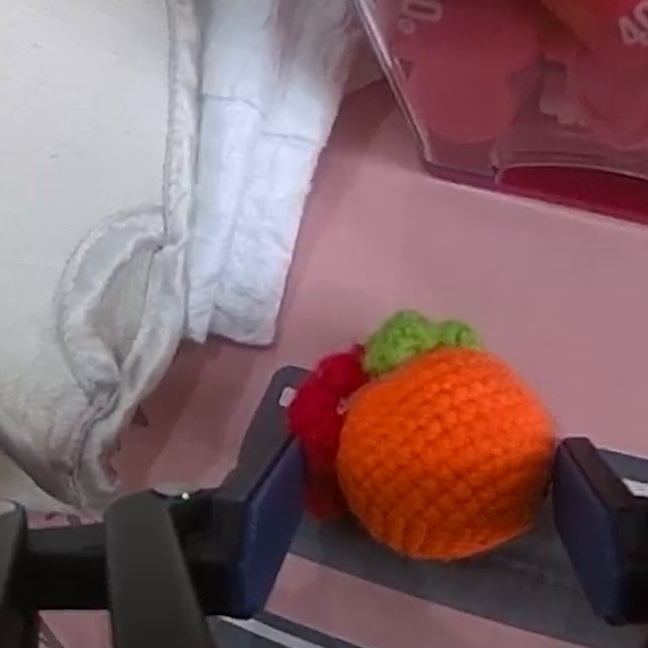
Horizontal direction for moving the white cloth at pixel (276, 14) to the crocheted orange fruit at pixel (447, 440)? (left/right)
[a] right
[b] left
[a] right
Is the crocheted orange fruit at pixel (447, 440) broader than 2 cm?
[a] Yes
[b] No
[a] Yes
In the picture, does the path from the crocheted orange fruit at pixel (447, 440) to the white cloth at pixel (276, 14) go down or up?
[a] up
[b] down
[a] up
